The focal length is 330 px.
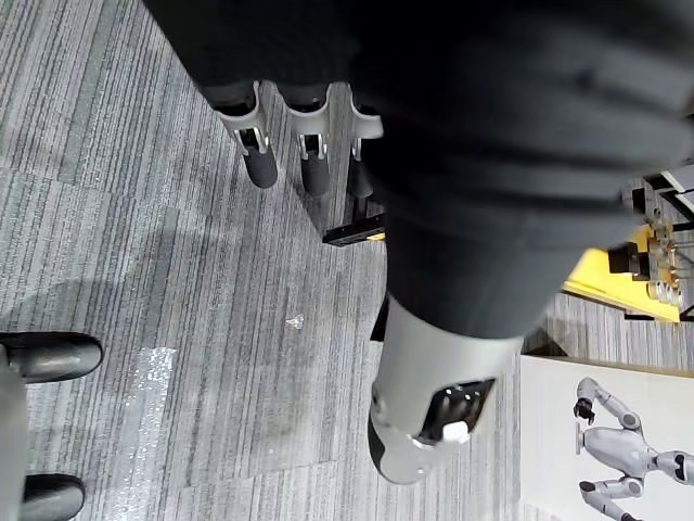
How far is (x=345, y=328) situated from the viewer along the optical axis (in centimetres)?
76.8

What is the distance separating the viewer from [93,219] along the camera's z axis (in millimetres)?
539

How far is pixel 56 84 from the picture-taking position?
527 mm

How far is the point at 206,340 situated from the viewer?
59.8 cm

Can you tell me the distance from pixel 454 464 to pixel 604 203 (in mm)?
1049

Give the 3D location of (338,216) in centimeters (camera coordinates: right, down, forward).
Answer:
(-4.2, -13.0, 79.5)

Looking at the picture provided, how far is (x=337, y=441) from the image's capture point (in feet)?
2.36

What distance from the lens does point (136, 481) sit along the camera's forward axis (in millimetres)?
531

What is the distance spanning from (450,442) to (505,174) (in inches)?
3.47

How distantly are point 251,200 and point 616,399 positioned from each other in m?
1.08

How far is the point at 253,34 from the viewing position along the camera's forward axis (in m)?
0.07

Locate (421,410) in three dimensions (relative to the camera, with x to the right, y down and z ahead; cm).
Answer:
(2.0, 4.3, 10.0)

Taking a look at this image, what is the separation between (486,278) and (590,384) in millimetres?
1148

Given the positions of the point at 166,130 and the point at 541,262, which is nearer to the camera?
the point at 541,262

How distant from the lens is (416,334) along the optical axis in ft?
0.29

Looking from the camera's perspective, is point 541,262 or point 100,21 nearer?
point 541,262

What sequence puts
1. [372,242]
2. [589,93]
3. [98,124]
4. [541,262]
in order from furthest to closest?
1. [372,242]
2. [98,124]
3. [541,262]
4. [589,93]

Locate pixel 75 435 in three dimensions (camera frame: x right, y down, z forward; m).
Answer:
(-0.430, 0.254, 0.498)

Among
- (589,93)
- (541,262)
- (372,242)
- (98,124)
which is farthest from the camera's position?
(372,242)

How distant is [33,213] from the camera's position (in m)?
0.50

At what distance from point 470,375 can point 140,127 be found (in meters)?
0.70

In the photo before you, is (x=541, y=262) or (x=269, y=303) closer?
(x=541, y=262)

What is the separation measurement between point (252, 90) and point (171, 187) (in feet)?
1.90
